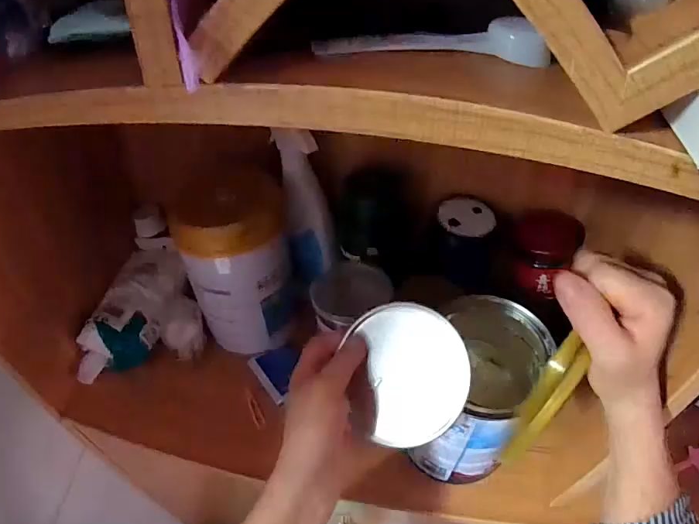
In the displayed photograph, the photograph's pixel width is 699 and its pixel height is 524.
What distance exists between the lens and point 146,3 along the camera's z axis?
154 mm

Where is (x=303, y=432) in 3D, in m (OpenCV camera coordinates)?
(-0.033, 0.121, 0.322)

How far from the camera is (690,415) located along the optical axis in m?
0.518

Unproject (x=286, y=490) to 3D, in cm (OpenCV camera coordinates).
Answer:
(-4.5, 15.9, 30.5)

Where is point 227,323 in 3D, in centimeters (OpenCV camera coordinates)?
(-14.6, 7.2, 55.4)

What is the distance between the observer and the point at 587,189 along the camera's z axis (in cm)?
50.6

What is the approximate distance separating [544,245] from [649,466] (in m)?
0.324

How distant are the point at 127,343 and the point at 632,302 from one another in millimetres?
566

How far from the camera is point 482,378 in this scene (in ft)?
1.701

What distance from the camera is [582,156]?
0.164 metres

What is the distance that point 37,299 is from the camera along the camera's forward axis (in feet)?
1.740

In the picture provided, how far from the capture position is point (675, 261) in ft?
0.967

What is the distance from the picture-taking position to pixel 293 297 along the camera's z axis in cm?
60.1

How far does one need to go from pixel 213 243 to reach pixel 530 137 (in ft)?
1.307

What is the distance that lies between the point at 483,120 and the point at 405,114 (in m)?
0.029

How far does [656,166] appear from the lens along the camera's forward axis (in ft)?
0.513
